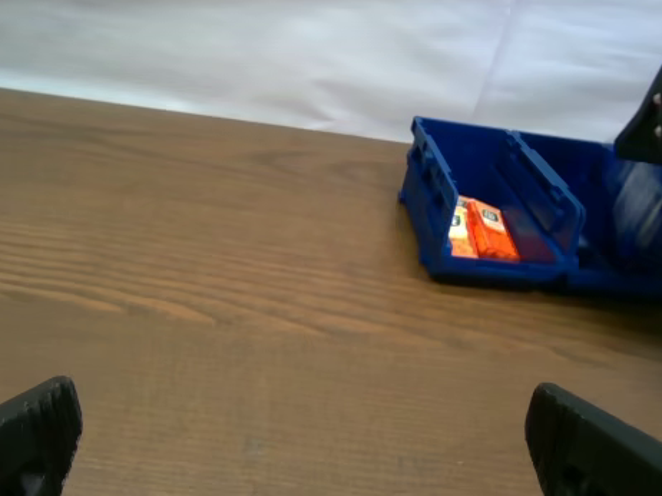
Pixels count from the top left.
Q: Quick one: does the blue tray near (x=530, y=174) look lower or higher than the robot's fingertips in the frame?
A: In the frame, the blue tray near (x=530, y=174) appears higher than the robot's fingertips.
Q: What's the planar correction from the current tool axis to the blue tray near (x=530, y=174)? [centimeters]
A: To center the blue tray near (x=530, y=174) on the tool axis, the gripper moves 18.4 cm to the right and 5.4 cm down.
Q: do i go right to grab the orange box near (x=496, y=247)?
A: yes
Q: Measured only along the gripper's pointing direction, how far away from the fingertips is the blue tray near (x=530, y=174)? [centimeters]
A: I'd say 32.5 cm.
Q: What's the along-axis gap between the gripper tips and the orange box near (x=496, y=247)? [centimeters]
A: 28.4 cm more.
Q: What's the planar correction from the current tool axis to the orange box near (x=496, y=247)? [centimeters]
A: Move the gripper 15.2 cm to the right and 10.5 cm down.
